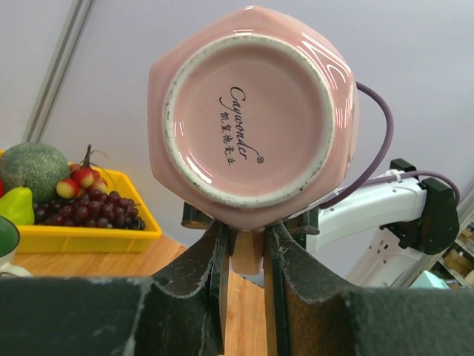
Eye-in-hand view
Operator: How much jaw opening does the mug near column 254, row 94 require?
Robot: 6.2 centimetres
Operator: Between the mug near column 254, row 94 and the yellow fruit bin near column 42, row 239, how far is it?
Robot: 56.5 centimetres
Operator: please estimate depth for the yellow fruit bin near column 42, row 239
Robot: 52.0 centimetres
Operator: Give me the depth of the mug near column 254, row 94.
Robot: 8.7 centimetres
